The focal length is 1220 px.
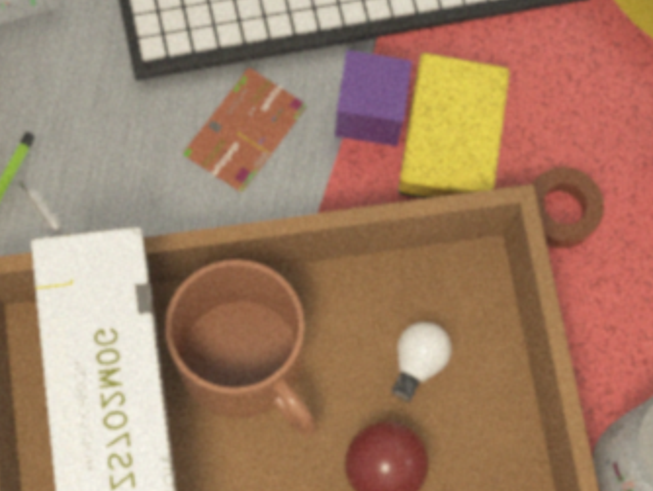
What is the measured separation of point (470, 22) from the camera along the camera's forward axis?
3.123ft

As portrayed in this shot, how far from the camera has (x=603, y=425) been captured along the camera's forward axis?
859 millimetres

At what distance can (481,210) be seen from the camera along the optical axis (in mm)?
832

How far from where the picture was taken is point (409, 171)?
2.887ft

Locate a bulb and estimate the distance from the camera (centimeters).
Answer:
(419, 358), 83.3 centimeters

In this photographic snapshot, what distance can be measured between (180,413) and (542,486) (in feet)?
0.84

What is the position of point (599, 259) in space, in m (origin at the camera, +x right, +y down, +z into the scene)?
(0.202, 0.010, 0.896)

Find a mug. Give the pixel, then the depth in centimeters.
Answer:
[239,343], 86.3 centimeters

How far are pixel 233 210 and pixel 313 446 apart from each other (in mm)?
183

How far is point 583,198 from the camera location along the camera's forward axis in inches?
35.26

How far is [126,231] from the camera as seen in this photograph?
2.349 ft

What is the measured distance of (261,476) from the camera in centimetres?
83.9

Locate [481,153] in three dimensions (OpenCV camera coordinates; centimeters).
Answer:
(11.3, -6.7, 88.6)

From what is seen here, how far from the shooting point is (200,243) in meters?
0.81
